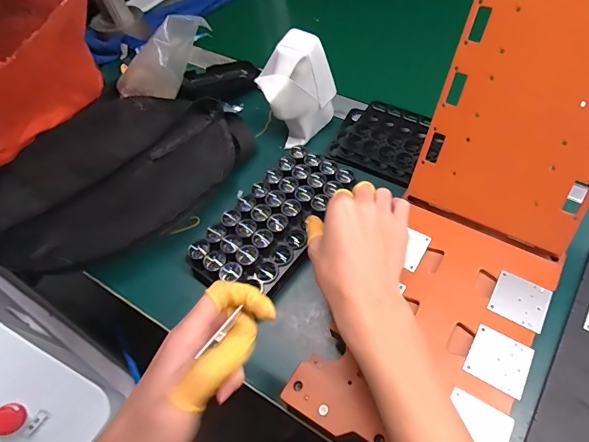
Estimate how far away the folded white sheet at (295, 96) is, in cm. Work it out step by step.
Edges: (279, 41), (319, 132)
True span ≈ 12.7 cm
Apparent span = sqrt((319 - 279)^2 + (132 - 41)^2) = 99 px
Focal length ≈ 400 px
Depth = focal length * true span / apparent span = 400 * 12.7 / 99 = 51.3 cm
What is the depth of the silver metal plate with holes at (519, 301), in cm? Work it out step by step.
Edges: (493, 289), (546, 313)
True span ≈ 5.4 cm
Apparent span = sqrt((546 - 493)^2 + (313 - 289)^2) = 58 px
Depth = focal length * true span / apparent span = 400 * 5.4 / 58 = 37.2 cm
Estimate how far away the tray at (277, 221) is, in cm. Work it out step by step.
Edges: (207, 286), (333, 160)
True span ≈ 20.0 cm
Apparent span = sqrt((333 - 207)^2 + (286 - 160)^2) = 178 px
Depth = focal length * true span / apparent span = 400 * 20.0 / 178 = 44.9 cm
